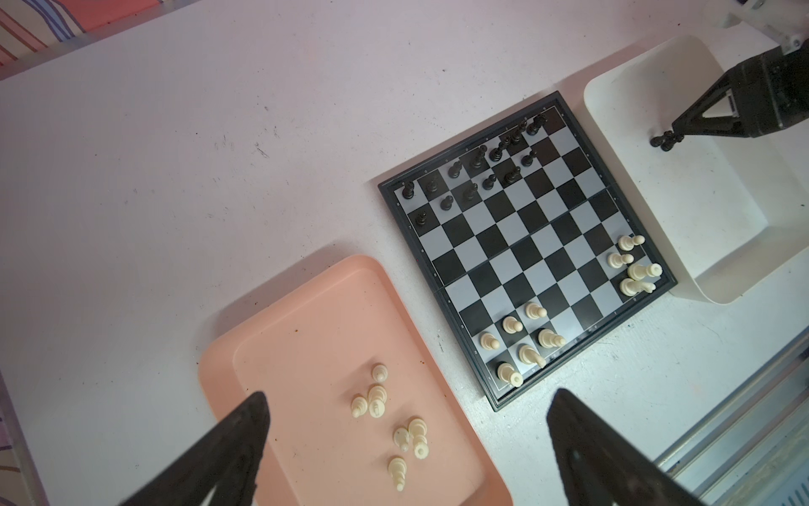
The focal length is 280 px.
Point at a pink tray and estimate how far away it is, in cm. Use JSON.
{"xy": [304, 352], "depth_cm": 29.3}
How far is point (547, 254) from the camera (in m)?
0.31
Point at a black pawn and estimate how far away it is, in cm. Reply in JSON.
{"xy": [537, 123], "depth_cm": 33.2}
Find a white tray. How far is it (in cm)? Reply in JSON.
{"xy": [717, 195], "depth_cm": 35.9}
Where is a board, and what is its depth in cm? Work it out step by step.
Position in the image: (521, 243)
Endpoints: (436, 298), (625, 197)
Size in the image = sqrt((625 - 436)^2 + (298 - 197)^2) = 214 px
Physical size: about 24.5 cm
Depth = focal length * physical size / size in the image = 280 * 24.5 / 214 = 32.1 cm
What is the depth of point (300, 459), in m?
0.28
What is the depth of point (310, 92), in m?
0.34
